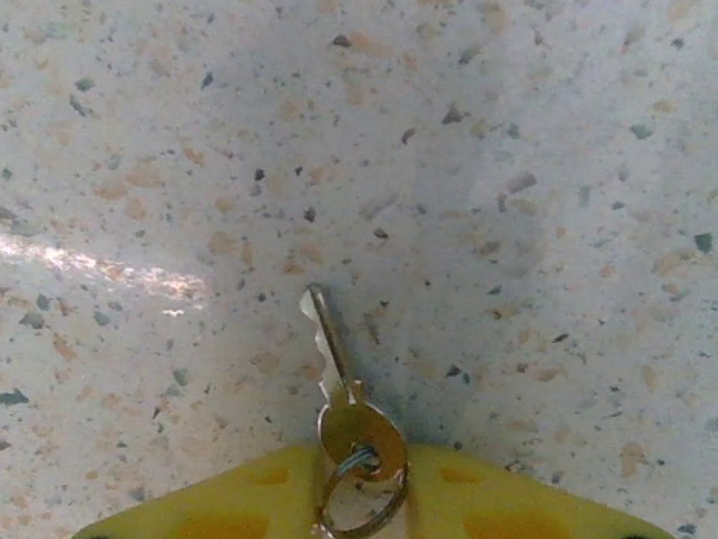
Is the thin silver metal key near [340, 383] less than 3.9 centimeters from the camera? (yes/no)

no

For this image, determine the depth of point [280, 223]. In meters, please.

The estimated depth of point [280, 223] from the camera is 0.082 meters.

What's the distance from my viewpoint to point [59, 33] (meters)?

Point [59, 33] is at a depth of 0.074 meters.

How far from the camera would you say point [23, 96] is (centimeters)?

The camera sees point [23, 96] at a depth of 7.7 centimeters.

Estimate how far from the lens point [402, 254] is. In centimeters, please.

The camera is separated from point [402, 254] by 8.2 centimeters.

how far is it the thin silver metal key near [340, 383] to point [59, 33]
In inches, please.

The actual distance between the thin silver metal key near [340, 383] and point [59, 33] is close to 2.3 inches.

